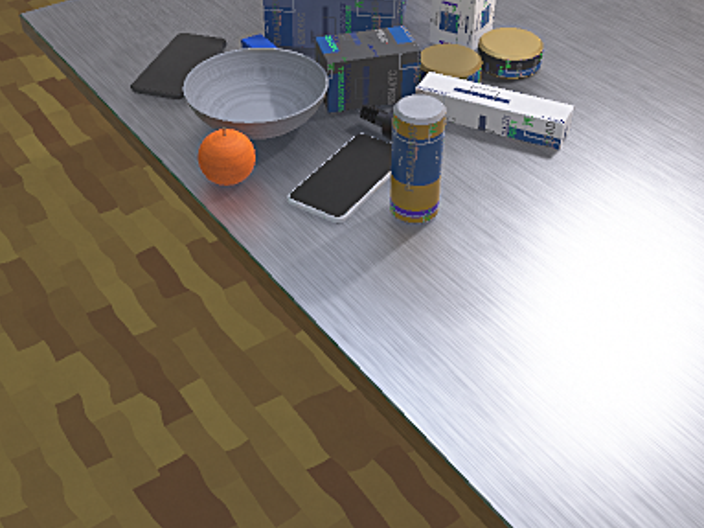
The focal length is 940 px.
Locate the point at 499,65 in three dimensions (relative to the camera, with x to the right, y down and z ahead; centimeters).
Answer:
(19.1, -26.0, 123.0)

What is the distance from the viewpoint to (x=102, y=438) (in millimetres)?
1726

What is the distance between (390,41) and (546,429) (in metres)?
0.56

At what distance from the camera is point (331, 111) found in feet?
3.87

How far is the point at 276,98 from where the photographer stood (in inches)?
47.11

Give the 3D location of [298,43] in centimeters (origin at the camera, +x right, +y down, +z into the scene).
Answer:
(-7.5, -30.9, 130.3)

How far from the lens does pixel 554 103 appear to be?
113.0 centimetres

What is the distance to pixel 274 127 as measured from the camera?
1.08 meters

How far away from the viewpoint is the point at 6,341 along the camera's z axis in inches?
74.99

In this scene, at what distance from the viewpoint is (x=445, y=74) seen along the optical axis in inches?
46.75

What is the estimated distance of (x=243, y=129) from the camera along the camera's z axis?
3.540 ft

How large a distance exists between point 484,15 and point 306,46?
24.9 centimetres

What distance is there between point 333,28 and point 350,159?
27.6 centimetres

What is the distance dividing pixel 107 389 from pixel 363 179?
954mm
